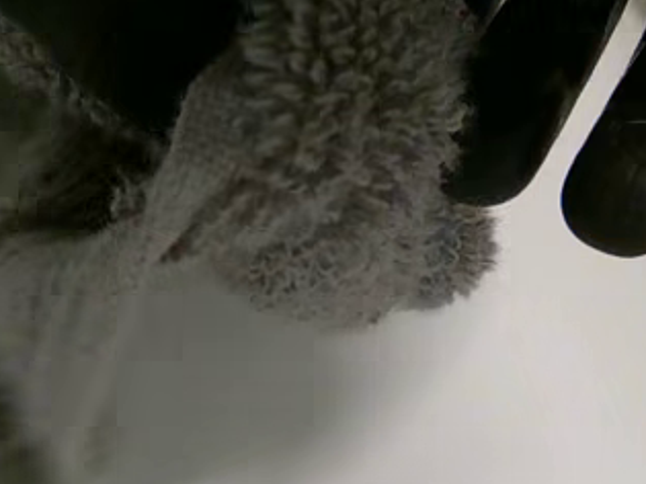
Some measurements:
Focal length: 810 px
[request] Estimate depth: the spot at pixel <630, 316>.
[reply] Around 0.323m
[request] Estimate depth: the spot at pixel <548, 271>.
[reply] Around 0.293m
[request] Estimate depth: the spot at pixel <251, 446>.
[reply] Around 0.168m
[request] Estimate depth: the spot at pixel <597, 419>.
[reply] Around 0.264m
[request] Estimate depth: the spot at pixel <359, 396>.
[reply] Around 0.196m
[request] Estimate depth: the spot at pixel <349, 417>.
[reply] Around 0.190m
